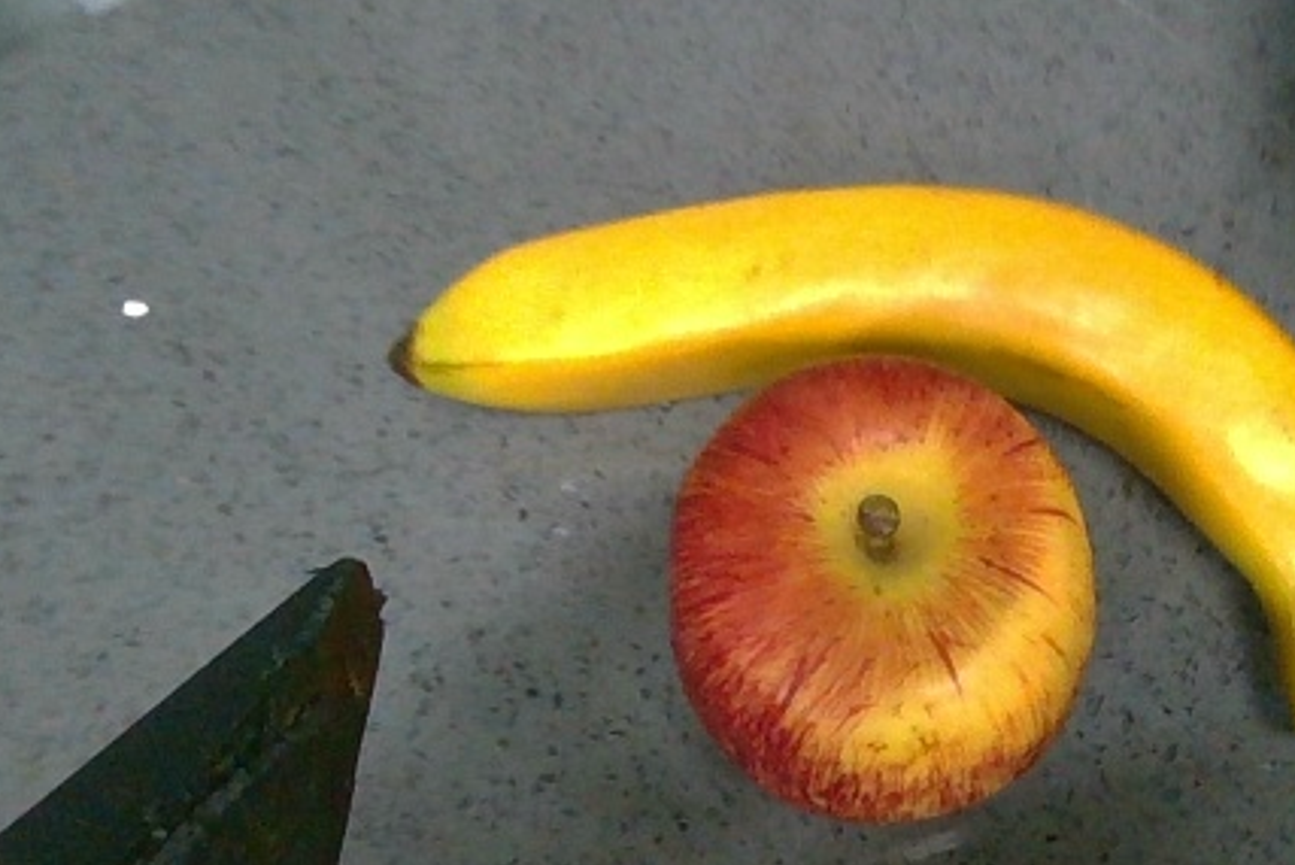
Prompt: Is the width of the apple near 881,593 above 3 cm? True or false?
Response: True

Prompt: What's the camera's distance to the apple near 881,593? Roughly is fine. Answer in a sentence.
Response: I'd estimate 17 cm.

